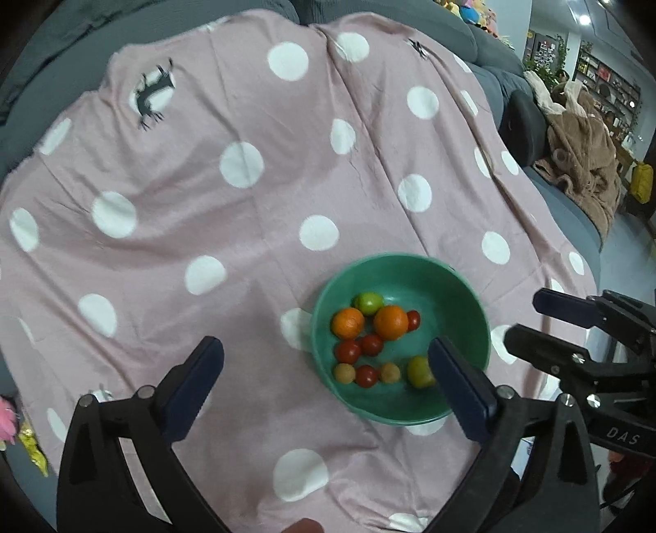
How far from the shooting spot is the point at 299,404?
0.263 metres

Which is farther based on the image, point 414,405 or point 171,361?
point 171,361

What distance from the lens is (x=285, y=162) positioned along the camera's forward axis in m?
0.374

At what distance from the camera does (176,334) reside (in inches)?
12.34

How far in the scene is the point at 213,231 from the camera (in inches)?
14.05

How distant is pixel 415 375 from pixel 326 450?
0.444 feet

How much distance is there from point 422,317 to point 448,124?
0.377 m

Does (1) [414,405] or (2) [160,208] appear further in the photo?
(2) [160,208]

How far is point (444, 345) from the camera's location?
99mm

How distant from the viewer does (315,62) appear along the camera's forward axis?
0.302 meters

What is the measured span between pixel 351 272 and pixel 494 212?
35.1 cm

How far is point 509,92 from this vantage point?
58.9cm

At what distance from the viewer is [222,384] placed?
0.945ft

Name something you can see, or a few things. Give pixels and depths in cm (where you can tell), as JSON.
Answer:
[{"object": "brown fleecy garment", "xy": [582, 164]}, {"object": "green bowl", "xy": [463, 294], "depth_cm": 28.7}, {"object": "pink blanket", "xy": [247, 254], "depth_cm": 39.8}]

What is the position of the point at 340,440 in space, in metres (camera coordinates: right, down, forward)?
(0.013, 0.188, 0.227)

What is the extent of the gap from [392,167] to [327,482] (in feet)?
1.617

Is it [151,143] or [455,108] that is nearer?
[151,143]

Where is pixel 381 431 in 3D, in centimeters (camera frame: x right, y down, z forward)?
(6.3, 19.1, 24.5)
